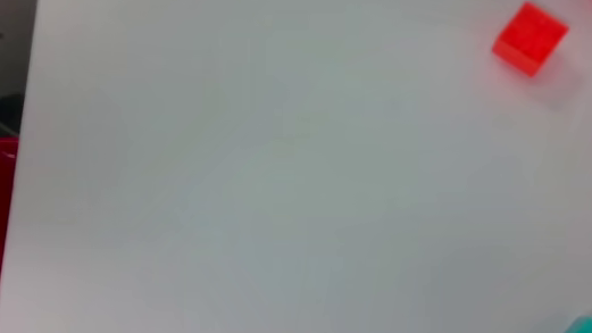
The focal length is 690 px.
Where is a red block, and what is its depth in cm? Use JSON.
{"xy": [533, 33], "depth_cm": 21.4}
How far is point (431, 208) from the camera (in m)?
0.22
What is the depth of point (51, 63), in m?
0.24
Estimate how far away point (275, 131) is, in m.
0.23
